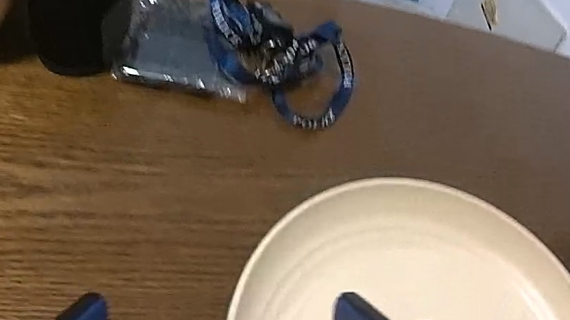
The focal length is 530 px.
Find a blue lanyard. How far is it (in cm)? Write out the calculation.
Position in the image: (254, 46)
Edge pixels: (206, 40), (352, 86)
Apparent size = √((352 − 206)² + (86 − 40)²) = 153 px
True size ≈ 9.8 cm
Distance = focal length × true size / apparent size = 530 × 9.8 / 153 = 33.9 cm
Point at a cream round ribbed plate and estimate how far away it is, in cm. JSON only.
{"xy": [422, 249], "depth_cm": 24.6}
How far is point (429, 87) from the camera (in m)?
0.36
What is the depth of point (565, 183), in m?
0.33
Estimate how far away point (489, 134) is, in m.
0.35
